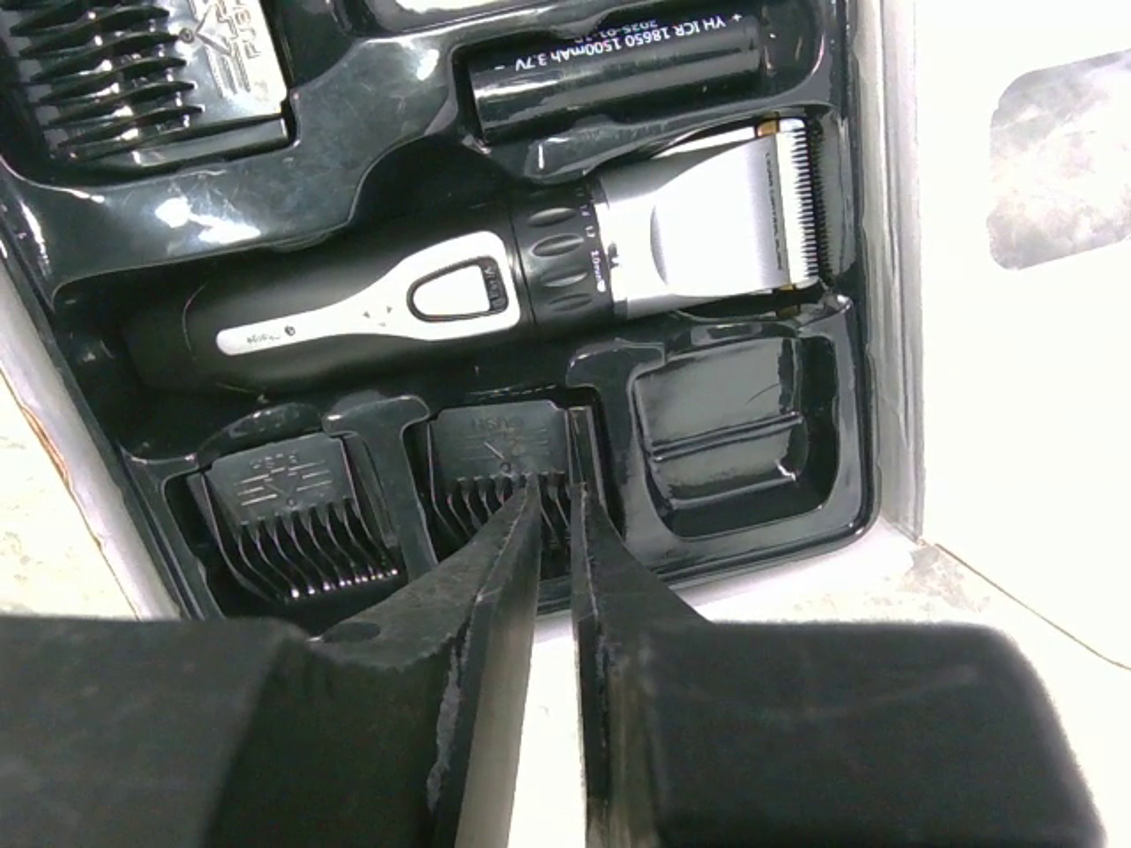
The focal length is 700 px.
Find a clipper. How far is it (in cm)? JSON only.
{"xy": [693, 225], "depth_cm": 17.0}
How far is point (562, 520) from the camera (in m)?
0.19
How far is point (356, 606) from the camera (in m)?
0.19
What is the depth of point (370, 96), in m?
0.15
